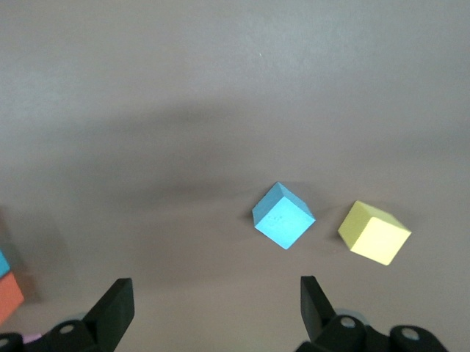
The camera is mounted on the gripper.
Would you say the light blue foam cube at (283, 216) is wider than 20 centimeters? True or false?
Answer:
False
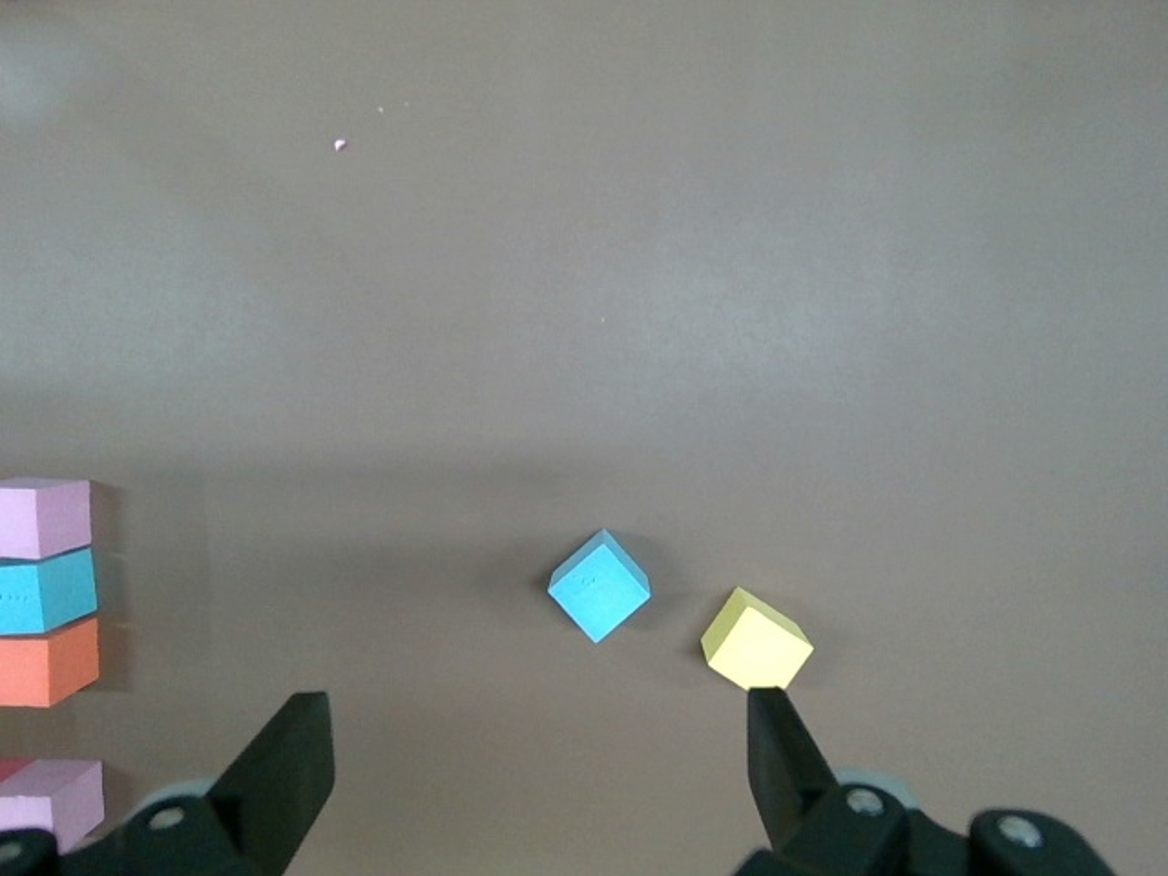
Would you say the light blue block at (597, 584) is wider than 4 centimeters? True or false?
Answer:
True
